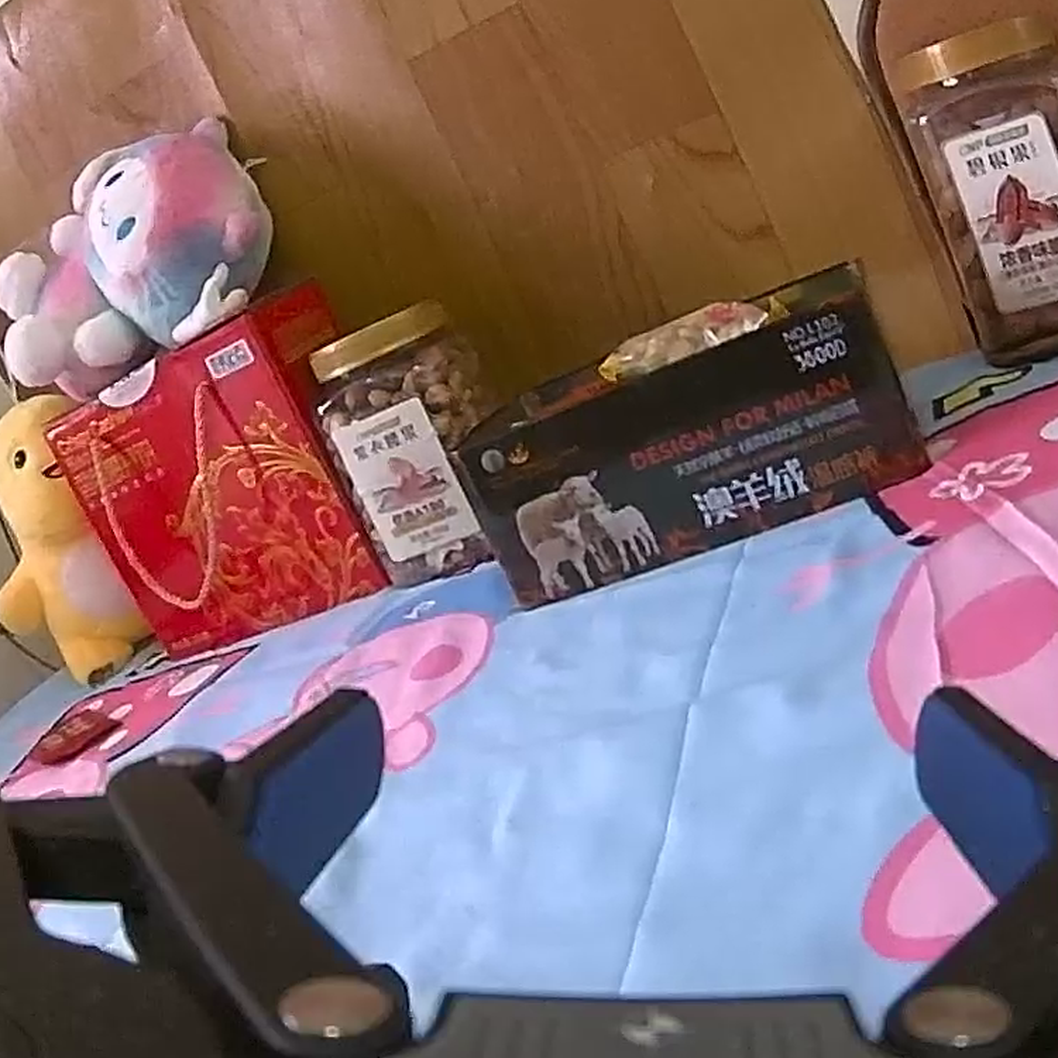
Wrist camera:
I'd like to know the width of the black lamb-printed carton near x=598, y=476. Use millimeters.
80 millimeters
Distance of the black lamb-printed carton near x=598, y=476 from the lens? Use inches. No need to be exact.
18 inches
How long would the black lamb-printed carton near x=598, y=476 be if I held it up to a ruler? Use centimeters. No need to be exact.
19 centimeters
